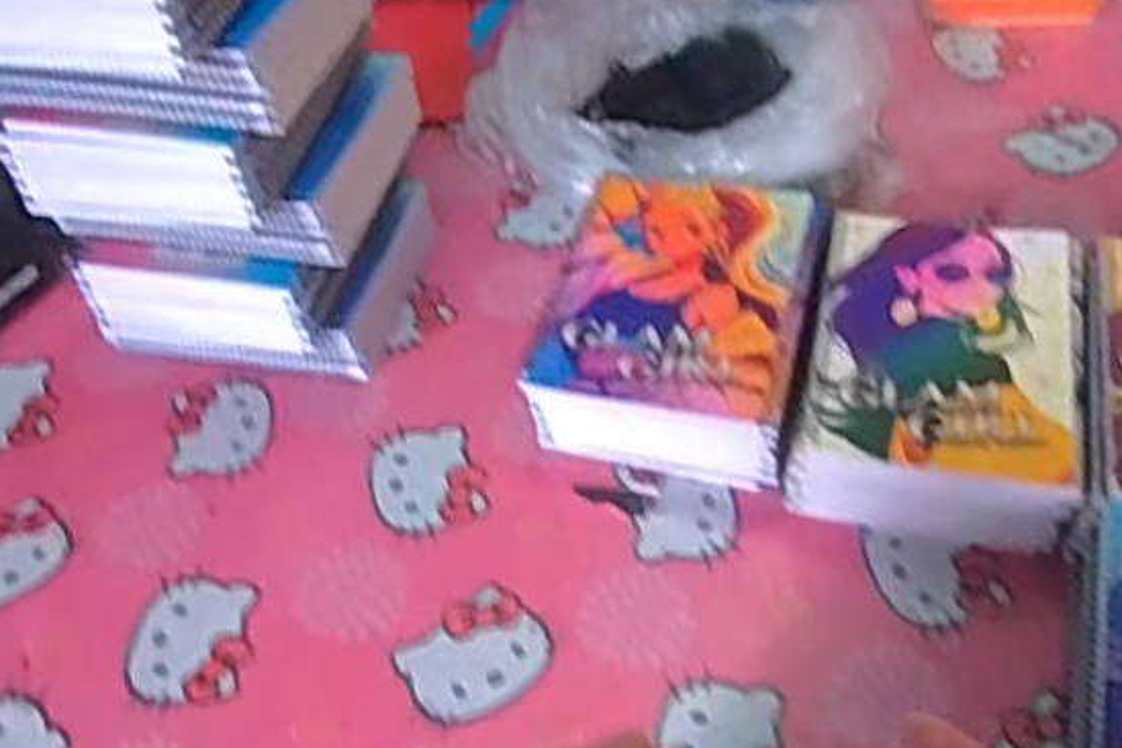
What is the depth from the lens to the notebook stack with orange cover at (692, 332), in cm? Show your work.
Opposite edges: (702, 183), (646, 472)
Actual size across the view ~ 19.4 cm
Size in pixels = sqrt((702 - 646)**2 + (472 - 183)**2) = 294 px
Focal length ~ 1180 px
Distance from the camera = focal length * actual size / size in pixels = 1180 * 19.4 / 294 = 77.9 cm
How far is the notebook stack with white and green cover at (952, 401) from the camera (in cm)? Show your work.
Opposite edges: (938, 224), (938, 541)
Actual size across the view ~ 19.7 cm
Size in pixels = 541 - 224 = 317 px
Distance from the camera = focal length * actual size / size in pixels = 1180 * 19.7 / 317 = 73.3 cm
